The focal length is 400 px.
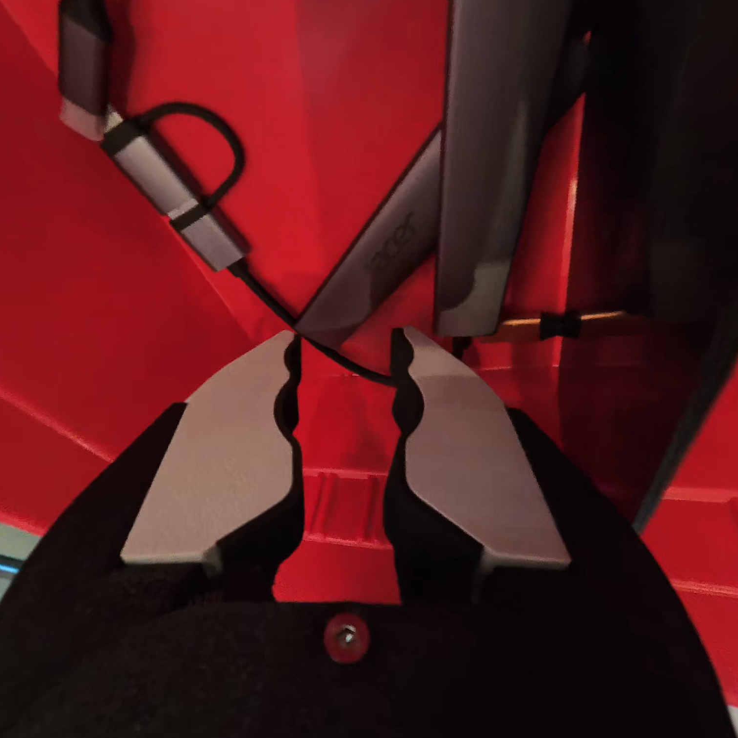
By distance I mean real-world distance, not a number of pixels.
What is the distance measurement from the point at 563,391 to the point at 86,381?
15.8 cm

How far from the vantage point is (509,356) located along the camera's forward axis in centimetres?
16.8

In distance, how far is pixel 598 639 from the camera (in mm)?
55

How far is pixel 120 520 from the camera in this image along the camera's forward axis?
0.215ft

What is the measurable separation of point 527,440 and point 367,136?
8.8cm

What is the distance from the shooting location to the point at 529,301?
142mm

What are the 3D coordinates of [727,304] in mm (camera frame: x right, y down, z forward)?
(37, -7, 42)

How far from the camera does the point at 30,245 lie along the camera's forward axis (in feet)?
0.337

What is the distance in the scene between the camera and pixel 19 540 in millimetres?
3282

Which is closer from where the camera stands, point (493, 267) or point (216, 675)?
point (216, 675)

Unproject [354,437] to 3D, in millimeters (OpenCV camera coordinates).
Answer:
(-7, 30, 181)

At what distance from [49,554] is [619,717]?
0.079 metres

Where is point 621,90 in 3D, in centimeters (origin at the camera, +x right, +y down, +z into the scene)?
(4.2, -4.7, 6.6)

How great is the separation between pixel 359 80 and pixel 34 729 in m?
0.128

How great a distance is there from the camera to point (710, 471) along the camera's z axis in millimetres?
130

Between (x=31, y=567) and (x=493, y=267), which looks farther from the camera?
(x=493, y=267)

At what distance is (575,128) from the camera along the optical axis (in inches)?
3.73

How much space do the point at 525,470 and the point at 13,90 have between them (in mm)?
155

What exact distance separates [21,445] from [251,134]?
108 millimetres

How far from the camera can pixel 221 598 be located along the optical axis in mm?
64
